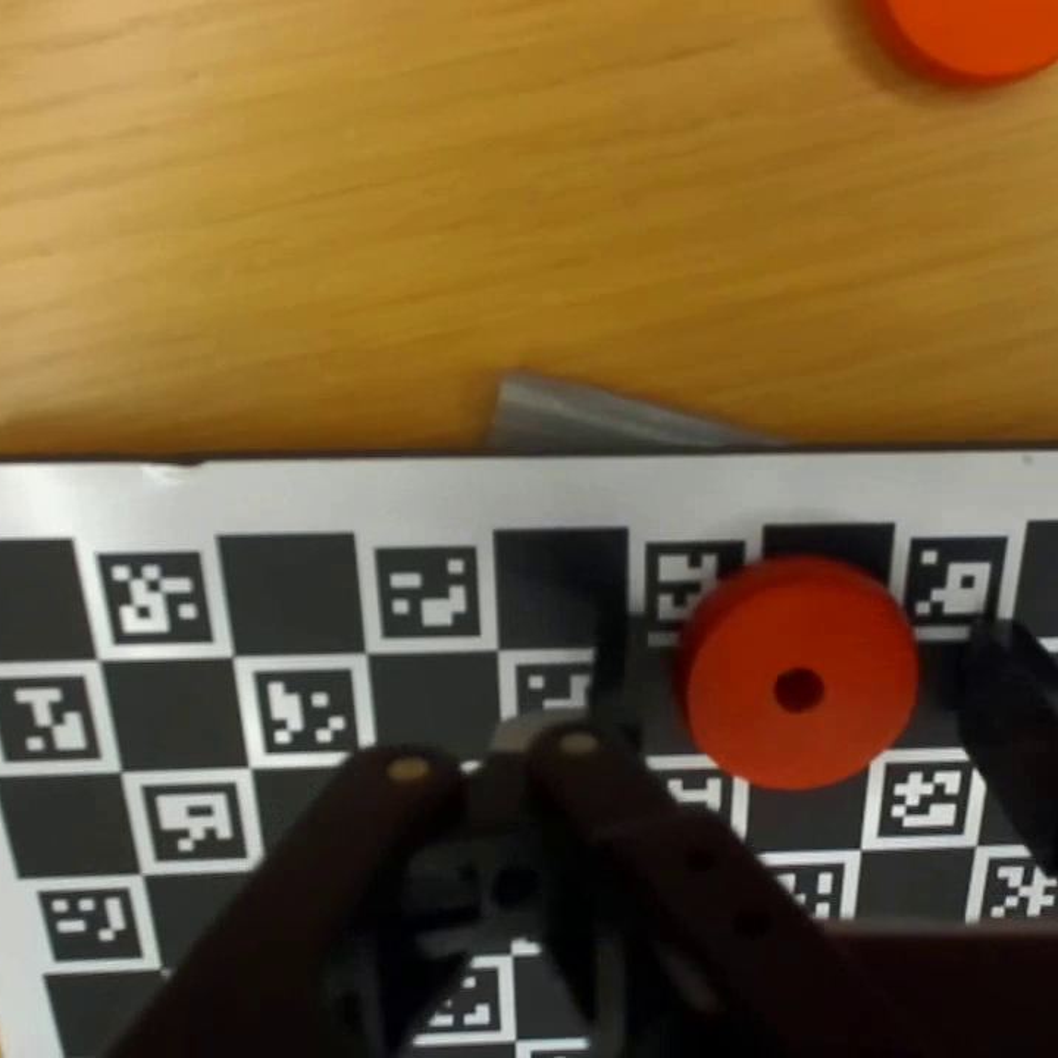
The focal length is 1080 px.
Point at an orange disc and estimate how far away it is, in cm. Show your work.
Position in the image: (798, 659)
Edges: (678, 673), (917, 673)
Apparent span = 917 - 678 = 239 px
Actual span ≈ 3.5 cm
Distance from the camera = focal length · actual span / apparent span = 1080 · 3.5 / 239 = 15.8 cm
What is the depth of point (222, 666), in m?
0.163
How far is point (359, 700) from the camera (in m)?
0.167
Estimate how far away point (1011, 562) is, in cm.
16.4
